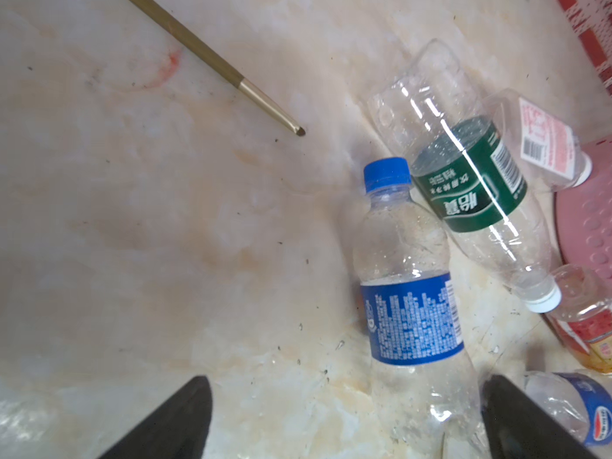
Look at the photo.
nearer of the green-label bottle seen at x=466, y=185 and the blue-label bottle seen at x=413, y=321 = The blue-label bottle.
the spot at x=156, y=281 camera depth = 0.158m.
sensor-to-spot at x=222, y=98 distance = 0.177m.
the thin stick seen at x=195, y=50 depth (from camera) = 0.171m.
